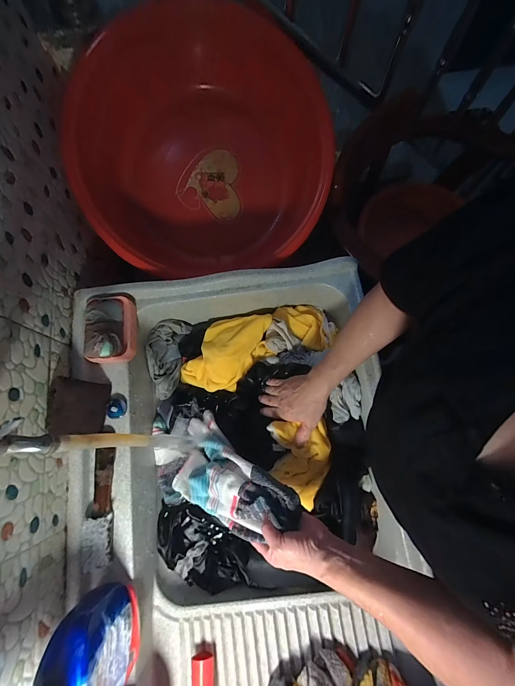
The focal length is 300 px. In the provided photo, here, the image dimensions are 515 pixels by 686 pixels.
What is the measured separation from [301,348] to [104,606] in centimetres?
53.2

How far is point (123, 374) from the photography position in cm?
56.0

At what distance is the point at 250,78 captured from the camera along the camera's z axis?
62.9 cm

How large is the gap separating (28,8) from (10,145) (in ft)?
1.055

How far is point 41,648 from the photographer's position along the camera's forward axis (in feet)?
1.273

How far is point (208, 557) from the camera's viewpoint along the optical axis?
576 mm

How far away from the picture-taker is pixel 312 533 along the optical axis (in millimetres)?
422

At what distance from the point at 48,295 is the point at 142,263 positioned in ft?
0.584

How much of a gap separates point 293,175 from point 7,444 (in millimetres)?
891

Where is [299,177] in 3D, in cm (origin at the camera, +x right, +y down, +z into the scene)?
(12.1, -48.0, 86.4)

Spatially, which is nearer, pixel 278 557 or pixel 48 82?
pixel 278 557

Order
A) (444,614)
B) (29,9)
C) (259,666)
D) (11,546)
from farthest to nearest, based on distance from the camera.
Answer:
1. (29,9)
2. (259,666)
3. (11,546)
4. (444,614)

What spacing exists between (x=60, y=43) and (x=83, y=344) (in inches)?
24.27

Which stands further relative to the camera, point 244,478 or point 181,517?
point 181,517

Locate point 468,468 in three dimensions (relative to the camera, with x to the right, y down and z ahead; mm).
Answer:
(159, 95, 225)

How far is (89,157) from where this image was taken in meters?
0.663

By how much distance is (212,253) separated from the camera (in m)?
0.749

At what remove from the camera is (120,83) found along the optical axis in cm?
74.0

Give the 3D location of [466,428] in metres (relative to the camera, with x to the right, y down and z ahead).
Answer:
(0.148, 0.061, 0.210)

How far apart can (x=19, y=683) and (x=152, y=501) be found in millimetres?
256

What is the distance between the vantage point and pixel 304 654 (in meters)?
0.488

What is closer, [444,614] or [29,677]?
[444,614]

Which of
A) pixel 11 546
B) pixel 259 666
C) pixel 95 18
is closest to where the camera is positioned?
pixel 11 546
